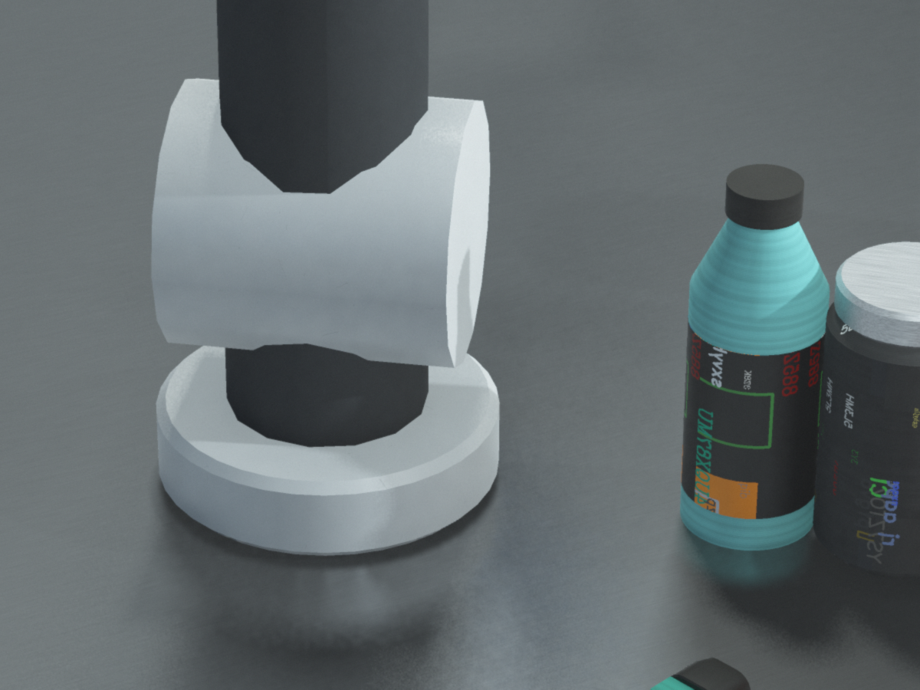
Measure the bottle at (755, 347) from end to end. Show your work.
Real size ≈ 15.8 cm
Edge pixels: (746, 550), (765, 164)
Size in pixels = √((765 − 746)² + (550 − 164)²) = 386 px
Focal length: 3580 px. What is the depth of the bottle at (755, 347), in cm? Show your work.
Depth = focal length × real size / size in pixels = 3580 × 15.8 / 386 = 146.5 cm
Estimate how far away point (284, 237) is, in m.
1.376
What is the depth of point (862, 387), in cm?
137.4
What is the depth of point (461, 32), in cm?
184.9
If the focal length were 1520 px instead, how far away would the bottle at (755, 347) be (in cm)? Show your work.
Depth = focal length × real size / size in pixels = 1520 × 15.8 / 386 = 62.2 cm
